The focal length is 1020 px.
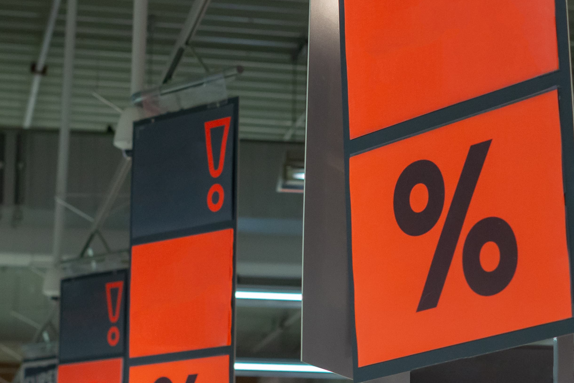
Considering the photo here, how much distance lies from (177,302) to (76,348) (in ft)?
9.76

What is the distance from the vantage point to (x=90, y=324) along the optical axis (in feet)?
26.1

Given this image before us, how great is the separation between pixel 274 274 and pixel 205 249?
8.52 meters

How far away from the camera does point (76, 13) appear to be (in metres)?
11.9

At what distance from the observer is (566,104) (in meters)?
1.85

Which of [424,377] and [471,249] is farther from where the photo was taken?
[424,377]

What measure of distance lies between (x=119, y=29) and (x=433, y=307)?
11.1m

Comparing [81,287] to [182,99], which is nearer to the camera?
[182,99]

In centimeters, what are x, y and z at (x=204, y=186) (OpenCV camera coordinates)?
(-43, -3, 535)

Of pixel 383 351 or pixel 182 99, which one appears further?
pixel 182 99

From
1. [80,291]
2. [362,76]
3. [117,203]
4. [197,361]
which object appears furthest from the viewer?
[117,203]

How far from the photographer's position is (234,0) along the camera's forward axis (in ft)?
39.0

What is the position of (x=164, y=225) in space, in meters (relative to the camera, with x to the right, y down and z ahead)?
(-0.66, 0.19, 5.53)

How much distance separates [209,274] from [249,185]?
26.2 ft

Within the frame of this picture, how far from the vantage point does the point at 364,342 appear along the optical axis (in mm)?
2116

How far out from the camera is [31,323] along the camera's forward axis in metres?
17.1

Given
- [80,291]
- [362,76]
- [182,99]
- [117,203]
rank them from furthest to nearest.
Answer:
[117,203]
[80,291]
[182,99]
[362,76]

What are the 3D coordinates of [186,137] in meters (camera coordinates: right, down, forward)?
(-0.56, -0.30, 5.66)

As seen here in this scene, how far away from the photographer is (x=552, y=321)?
1795mm

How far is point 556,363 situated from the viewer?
3212mm

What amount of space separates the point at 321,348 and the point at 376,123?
1.68 feet

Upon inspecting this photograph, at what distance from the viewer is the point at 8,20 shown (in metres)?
12.5

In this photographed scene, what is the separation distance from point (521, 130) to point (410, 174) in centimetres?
26
